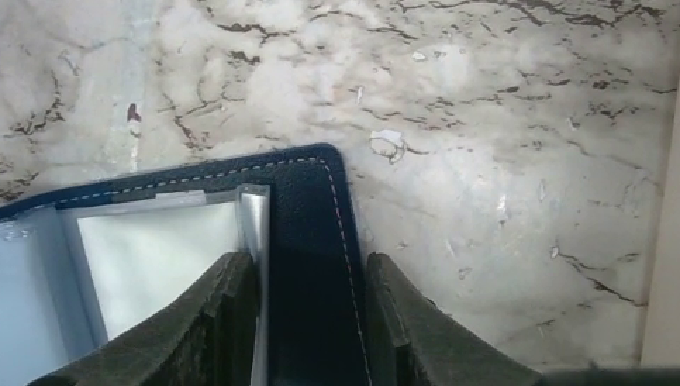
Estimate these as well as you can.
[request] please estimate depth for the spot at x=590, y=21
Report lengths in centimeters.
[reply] Close to 13.3 cm.
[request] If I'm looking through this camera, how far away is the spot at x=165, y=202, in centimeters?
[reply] Close to 15.0 cm.
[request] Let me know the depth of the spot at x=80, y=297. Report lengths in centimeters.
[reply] 15.4 cm, roughly.
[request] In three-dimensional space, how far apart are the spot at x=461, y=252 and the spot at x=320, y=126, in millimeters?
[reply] Straight line: 46 mm.
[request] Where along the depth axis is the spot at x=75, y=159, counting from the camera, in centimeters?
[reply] It's 15.1 cm away.
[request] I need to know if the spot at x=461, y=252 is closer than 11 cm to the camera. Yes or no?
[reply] No
